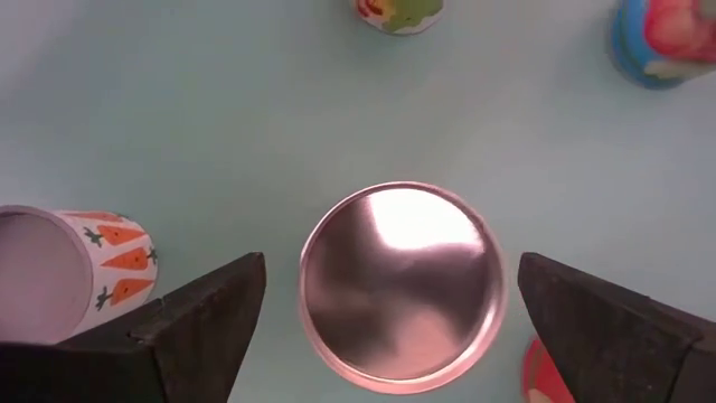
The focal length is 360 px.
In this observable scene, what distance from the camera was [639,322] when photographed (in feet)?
0.217

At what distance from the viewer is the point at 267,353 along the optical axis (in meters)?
0.205

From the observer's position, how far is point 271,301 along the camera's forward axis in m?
0.206

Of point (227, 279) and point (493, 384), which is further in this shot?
point (493, 384)

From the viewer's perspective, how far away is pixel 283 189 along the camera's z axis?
0.688 ft

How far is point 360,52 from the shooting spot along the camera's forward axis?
21.7cm

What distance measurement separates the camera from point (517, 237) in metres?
0.219

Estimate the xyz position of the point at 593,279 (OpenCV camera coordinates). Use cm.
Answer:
(5.5, 1.8, 8.5)

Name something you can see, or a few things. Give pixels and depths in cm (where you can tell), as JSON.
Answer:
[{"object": "silver-topped can", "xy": [399, 293]}, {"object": "carrot can", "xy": [68, 272], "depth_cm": 15.0}]

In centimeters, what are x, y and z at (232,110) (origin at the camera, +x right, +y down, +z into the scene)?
(-7.5, -5.5, 21.0)

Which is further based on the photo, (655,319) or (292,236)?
(292,236)

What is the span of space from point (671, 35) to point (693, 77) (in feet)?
0.147

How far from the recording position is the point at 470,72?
22.2 cm

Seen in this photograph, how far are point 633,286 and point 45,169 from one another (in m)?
0.354

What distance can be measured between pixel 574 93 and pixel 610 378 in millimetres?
203

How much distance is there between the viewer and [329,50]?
0.707 feet

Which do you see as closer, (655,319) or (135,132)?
(655,319)

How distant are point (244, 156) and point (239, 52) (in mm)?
62
